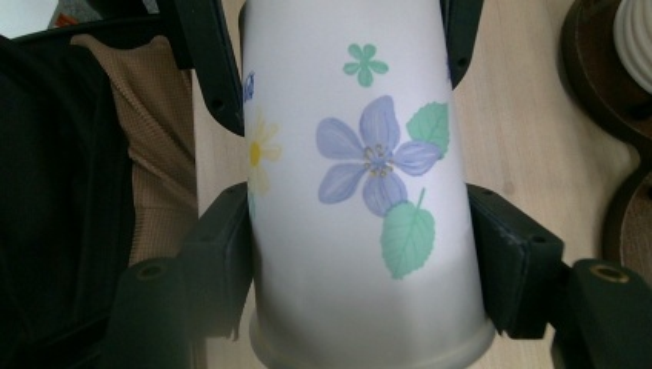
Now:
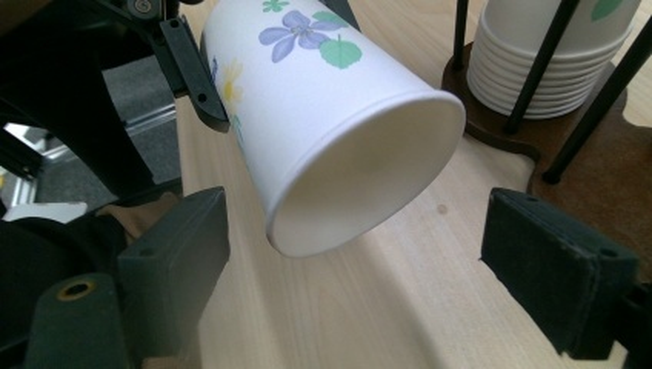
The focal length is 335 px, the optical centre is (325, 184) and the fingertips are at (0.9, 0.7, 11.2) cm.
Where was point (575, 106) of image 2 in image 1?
out of view
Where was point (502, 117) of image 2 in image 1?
[639, 92]
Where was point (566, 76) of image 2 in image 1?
out of view
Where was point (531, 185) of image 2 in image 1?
[629, 193]
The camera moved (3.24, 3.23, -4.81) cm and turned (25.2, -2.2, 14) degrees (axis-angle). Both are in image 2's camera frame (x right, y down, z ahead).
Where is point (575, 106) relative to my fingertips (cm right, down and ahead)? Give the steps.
Same point in image 1: out of view, so can't triangulate
Depth ~ 19.7 cm
Right of the camera ~ 14.9 cm
Down from the camera ~ -4.6 cm
Offset = (right, down, depth) - fingertips = (14.9, -4.6, 19.7) - (0.9, 0.7, 11.2) = (14.0, -5.3, 8.5) cm
Would closing now pinch that exact spot? no
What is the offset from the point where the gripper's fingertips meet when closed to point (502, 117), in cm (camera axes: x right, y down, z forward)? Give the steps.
Same point in image 1: (639, 92)
Lens distortion: small
Corrected for the turn = (639, 92) rotated by (-25.2, 2.2, -14) degrees = (628, 168)
Parallax in x = 628 - 502 = 126 px
Pixels from centre = 628 - 325 = 303 px
Depth = (focal length * move right - pixels from centre * move ahead) / parallax = (335 * 3.24 - 303 * (-4.81)) / 126 = (1085.4 - (-1457.43)) / 126 = 2542.83 / 126 = 20.2 cm
Right of the camera = (x - centre x) * depth / focal length = (502 - 325) * 20.2 / 335 = 10.7 cm
Down from the camera = (y - centre y) * depth / focal length = (117 - 184) * 20.2 / 335 = -4.0 cm
Offset = (right, down, depth) - fingertips = (10.7, -4.0, 20.2) - (0.9, 0.7, 11.2) = (9.8, -4.7, 9.0) cm
Would closing now pinch that exact spot? no
